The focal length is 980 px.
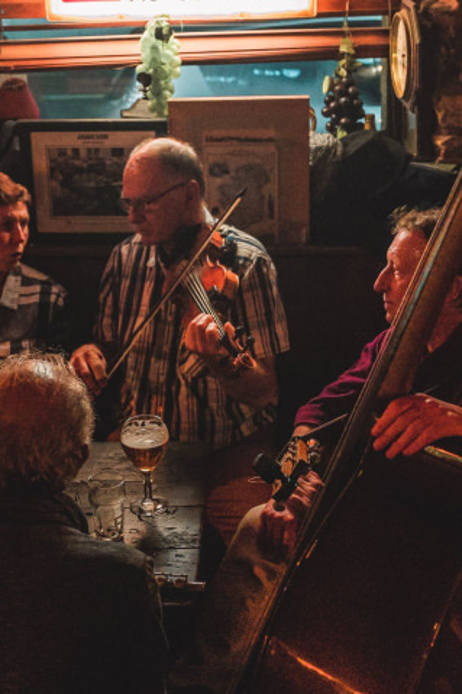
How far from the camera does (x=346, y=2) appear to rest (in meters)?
4.63

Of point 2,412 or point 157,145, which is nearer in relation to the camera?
point 2,412

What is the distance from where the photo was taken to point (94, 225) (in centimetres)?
445

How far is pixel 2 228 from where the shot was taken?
3599 mm

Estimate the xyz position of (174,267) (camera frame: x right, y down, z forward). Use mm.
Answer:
(-209, -301, 3649)

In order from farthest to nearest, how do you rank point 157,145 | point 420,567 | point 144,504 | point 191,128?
point 191,128
point 157,145
point 144,504
point 420,567

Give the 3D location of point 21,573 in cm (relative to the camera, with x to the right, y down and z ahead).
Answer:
(-42, 44, 204)

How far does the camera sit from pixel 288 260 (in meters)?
4.33

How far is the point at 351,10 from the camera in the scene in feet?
15.3

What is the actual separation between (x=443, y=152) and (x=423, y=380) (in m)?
1.87

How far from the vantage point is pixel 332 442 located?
9.93ft

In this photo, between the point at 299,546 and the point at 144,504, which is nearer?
the point at 299,546

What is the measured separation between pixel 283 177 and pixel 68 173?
3.19 ft

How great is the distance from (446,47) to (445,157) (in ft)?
1.62

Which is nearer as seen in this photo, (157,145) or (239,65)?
(157,145)

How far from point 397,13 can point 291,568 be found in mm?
3254

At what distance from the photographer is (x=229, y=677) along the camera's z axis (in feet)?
9.50

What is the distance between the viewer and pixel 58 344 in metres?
3.81

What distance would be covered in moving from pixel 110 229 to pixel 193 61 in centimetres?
95

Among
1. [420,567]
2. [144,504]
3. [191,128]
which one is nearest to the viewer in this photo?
[420,567]

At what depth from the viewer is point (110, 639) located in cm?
209

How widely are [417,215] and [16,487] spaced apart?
68.6 inches

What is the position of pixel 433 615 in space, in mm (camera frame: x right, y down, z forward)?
(367, 477, 1852)
